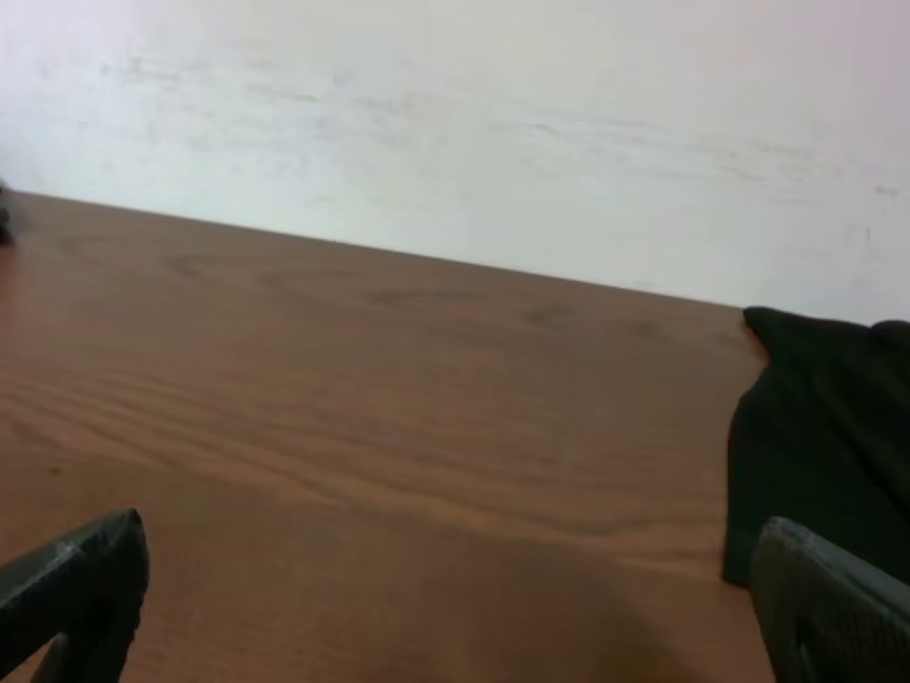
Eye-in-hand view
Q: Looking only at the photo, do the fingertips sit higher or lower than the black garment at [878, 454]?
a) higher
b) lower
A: b) lower
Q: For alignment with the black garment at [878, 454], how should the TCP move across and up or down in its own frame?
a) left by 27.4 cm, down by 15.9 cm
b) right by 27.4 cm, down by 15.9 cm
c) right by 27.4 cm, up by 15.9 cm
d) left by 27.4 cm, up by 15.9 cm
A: b) right by 27.4 cm, down by 15.9 cm
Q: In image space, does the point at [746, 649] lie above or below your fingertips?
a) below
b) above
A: a) below
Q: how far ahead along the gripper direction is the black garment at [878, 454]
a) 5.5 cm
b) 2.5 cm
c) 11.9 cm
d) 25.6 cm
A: d) 25.6 cm
